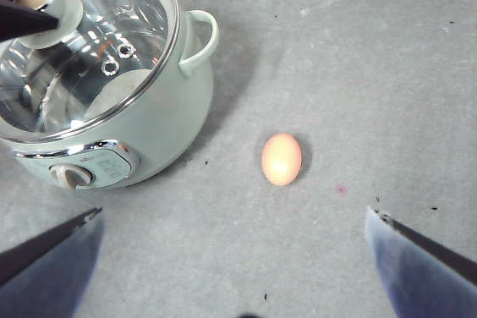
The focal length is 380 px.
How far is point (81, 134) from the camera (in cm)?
34.4
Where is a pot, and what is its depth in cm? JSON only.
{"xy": [170, 120], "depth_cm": 39.3}
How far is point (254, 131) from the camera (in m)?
0.461
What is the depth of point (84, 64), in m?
0.485
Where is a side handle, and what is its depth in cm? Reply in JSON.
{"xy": [200, 40], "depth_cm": 40.6}
